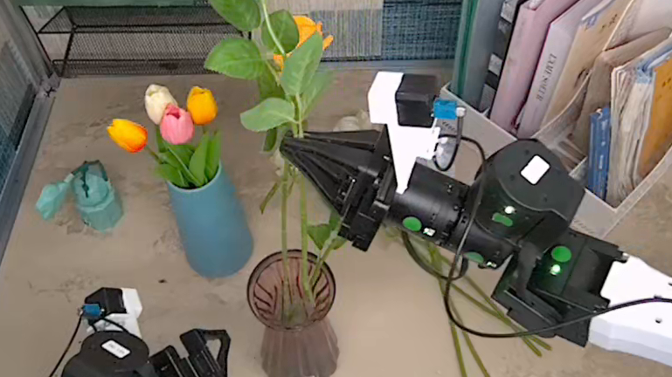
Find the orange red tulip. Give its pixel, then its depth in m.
(132, 136), 0.743 m
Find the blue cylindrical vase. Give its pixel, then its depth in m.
(208, 210), 0.813 m
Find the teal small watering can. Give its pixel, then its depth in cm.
(87, 193), 95.5 cm
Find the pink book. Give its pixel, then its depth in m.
(522, 62), 0.934 m
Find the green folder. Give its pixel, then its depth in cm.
(472, 59), 101.0 cm
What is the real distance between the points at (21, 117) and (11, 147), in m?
0.061
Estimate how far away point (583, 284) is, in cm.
51.4
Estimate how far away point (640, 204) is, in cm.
104.2
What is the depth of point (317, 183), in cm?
55.8
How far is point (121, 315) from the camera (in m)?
0.676
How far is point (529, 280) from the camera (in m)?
0.524
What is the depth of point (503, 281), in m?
0.528
